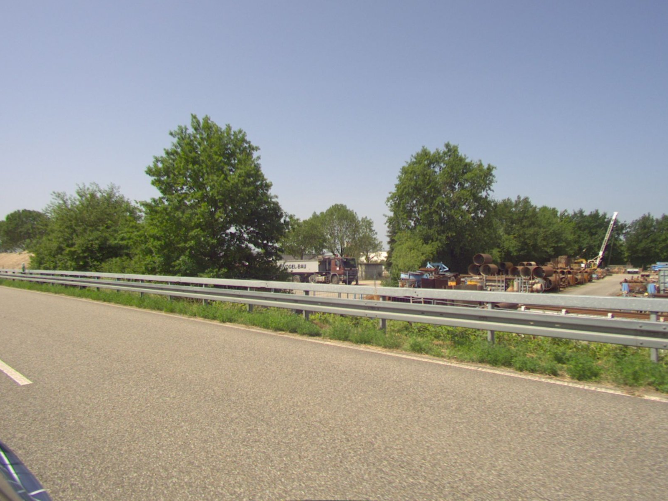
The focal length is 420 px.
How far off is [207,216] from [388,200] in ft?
110

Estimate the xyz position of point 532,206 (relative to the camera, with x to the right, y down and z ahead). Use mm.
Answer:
(32058, -6889, 67449)

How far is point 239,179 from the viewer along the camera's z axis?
1768 centimetres

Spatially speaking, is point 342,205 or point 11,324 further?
point 342,205

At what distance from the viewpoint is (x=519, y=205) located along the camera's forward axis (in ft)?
219

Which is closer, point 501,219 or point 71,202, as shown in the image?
point 71,202

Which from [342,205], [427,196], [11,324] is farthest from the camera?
[342,205]

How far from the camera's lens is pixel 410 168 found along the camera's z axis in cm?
4451

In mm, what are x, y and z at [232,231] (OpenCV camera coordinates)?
(-4913, -874, 20185)

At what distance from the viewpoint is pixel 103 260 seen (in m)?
25.4

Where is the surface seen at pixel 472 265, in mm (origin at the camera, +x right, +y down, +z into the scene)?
(17067, 1808, 51387)

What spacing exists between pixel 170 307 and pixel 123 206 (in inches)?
703

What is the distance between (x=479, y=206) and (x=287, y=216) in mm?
35383

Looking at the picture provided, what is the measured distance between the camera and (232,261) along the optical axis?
792 inches

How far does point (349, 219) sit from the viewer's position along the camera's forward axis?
63.9 meters

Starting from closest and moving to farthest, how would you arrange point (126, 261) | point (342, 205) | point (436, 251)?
point (126, 261), point (436, 251), point (342, 205)

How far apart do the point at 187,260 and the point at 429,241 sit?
3323 centimetres

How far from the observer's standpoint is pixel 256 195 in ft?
60.5

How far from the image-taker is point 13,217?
79708 millimetres

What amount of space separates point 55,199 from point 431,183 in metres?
33.7

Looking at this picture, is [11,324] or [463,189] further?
[463,189]

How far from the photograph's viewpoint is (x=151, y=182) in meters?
18.4

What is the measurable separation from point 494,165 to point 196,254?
3637 cm
